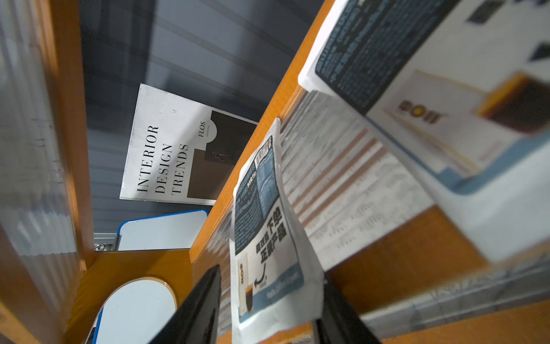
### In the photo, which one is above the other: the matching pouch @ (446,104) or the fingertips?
the matching pouch @ (446,104)

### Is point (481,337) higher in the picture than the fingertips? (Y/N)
N

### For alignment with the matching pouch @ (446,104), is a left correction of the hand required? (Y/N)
N

